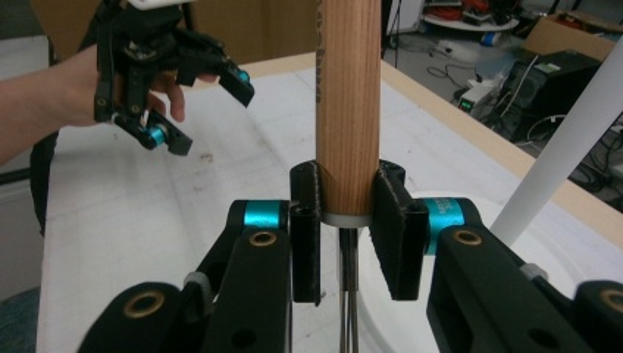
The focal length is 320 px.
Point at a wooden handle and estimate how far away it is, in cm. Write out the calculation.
Position in the image: (348, 18)
Edge pixels: (316, 113), (378, 113)
Apparent size = 378 − 316 = 62 px
Real size ≈ 1.8 cm
Depth = focal length × real size ÷ apparent size = 320 × 1.8 ÷ 62 = 9.3 cm
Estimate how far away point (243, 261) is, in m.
0.060
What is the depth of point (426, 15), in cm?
265.1
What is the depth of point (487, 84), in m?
1.834
